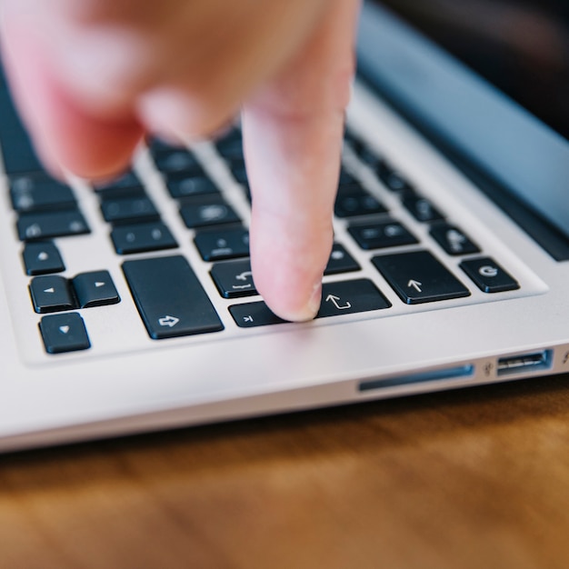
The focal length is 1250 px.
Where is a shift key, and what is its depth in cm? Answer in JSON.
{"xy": [170, 297], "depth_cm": 28.6}
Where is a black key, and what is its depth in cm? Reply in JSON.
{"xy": [329, 303], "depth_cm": 28.6}
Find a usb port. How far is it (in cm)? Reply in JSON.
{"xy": [525, 363], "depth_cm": 27.6}
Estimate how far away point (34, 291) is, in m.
0.288
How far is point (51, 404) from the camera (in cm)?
25.2
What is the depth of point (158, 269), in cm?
30.1
